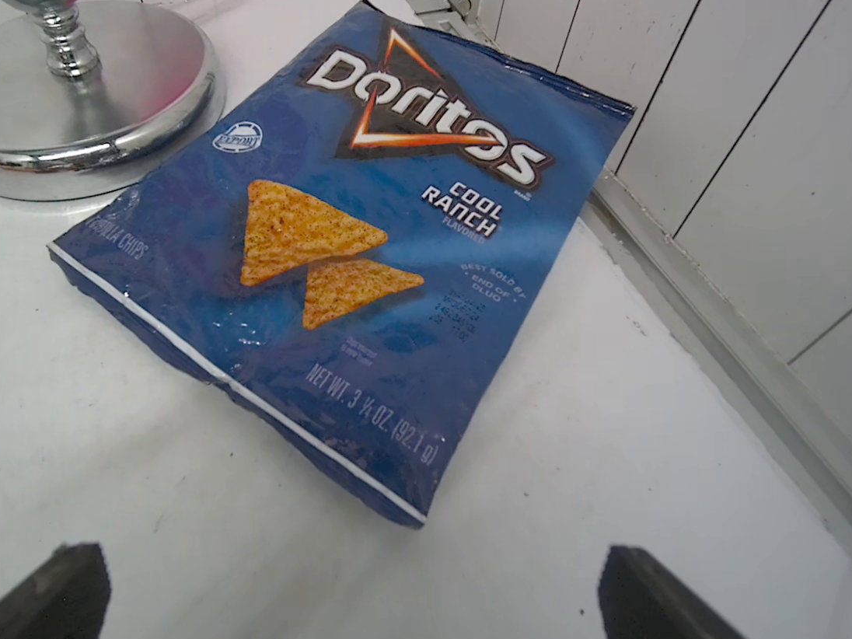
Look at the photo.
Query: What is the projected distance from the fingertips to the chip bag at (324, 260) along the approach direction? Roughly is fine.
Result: 13 centimetres or so.
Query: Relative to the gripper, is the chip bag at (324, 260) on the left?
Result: Yes
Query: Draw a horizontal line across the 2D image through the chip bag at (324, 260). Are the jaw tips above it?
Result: No.
